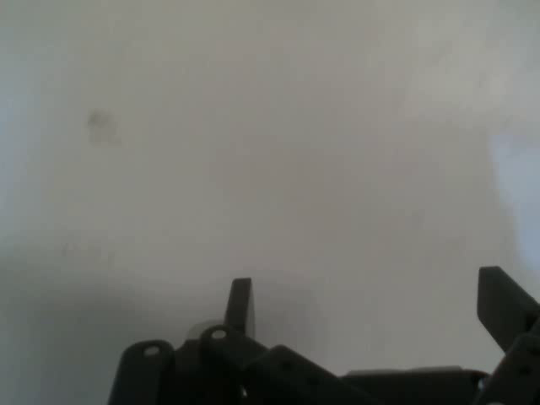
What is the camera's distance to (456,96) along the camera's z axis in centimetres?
31.1

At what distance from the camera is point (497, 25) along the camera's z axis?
310 millimetres

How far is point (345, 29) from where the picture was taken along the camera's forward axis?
0.299 m

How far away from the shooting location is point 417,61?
1.006ft

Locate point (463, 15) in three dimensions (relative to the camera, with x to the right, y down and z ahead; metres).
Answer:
(0.115, -0.111, 0.307)

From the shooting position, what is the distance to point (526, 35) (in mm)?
312

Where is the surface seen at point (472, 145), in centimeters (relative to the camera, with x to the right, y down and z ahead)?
(12.4, -3.4, 31.4)

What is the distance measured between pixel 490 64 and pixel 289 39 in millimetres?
123

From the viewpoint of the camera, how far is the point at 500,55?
0.312 m

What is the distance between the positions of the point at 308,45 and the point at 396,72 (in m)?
0.056

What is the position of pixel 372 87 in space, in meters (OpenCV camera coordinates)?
(0.061, -0.068, 0.304)

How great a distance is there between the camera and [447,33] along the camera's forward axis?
0.307 metres

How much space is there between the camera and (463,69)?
310 mm

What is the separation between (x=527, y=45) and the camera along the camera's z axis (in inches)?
12.31
